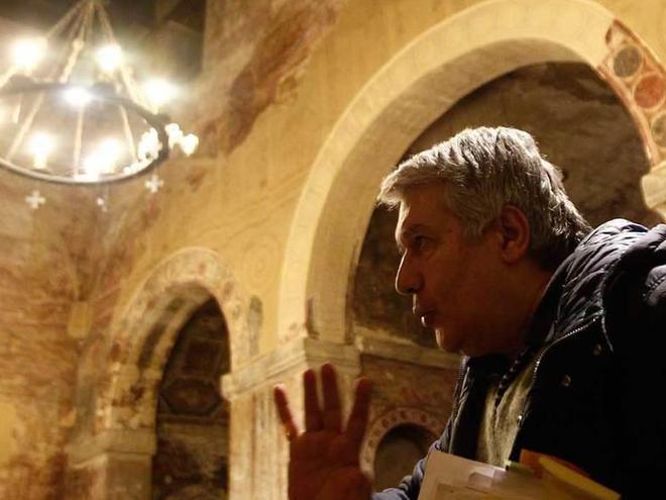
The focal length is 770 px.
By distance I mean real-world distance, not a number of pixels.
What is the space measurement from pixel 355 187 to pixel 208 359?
12.3ft

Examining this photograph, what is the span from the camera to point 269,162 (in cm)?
699

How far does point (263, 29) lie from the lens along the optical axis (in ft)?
25.2

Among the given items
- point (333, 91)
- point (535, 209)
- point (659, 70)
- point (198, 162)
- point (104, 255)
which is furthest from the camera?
point (104, 255)

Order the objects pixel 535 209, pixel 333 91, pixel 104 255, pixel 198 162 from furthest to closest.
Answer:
pixel 104 255 > pixel 198 162 > pixel 333 91 > pixel 535 209

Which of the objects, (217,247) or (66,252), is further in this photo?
(66,252)

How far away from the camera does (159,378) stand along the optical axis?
8.77m

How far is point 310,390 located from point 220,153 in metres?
6.52

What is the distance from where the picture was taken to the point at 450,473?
3.81 ft

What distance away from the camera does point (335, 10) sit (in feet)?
21.8

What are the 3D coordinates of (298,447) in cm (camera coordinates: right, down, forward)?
(-6, 35, 138)

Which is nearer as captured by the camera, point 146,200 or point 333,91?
point 333,91

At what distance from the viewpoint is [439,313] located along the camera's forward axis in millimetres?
1660

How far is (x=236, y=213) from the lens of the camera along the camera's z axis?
723 cm

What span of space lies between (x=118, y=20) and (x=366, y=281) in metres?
6.61

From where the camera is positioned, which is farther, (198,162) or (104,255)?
(104,255)

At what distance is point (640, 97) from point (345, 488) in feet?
10.9

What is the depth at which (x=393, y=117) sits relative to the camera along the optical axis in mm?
5820

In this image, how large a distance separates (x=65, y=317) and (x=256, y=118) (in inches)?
161

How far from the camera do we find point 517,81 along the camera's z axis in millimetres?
6036

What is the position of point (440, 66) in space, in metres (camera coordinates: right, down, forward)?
(0.75, -1.29, 5.34)

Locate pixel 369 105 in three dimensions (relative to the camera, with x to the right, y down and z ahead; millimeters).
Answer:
(285, -1115, 5907)

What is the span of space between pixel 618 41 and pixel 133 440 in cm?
656
